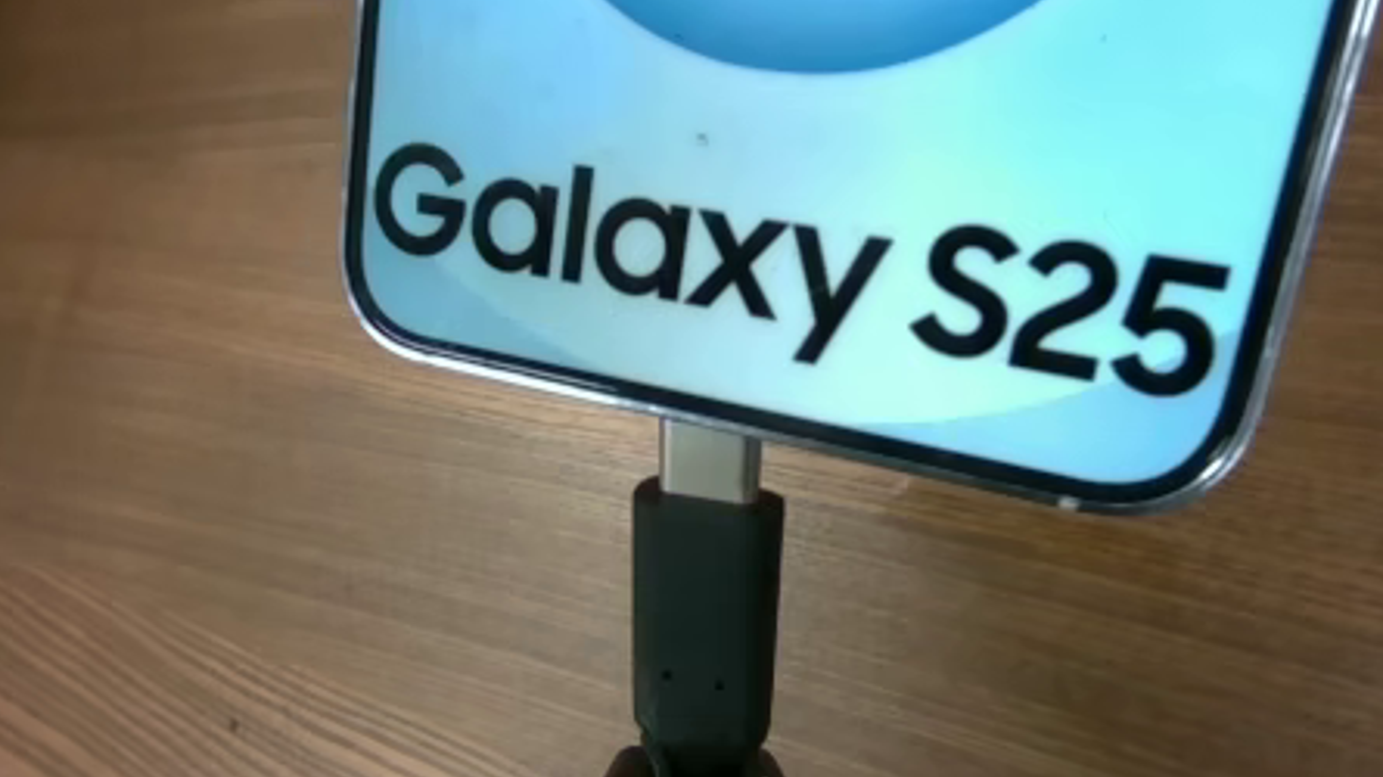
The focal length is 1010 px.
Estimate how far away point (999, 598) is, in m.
0.311
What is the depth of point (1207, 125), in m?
0.063
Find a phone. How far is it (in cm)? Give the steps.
Location: (843, 147)
Edges: (349, 191), (1322, 191)
Apparent size = 1322 - 349 = 973 px
True size ~ 6.9 cm
Distance from the camera = focal length * true size / apparent size = 1010 * 6.9 / 973 = 7.2 cm
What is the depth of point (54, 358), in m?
0.542
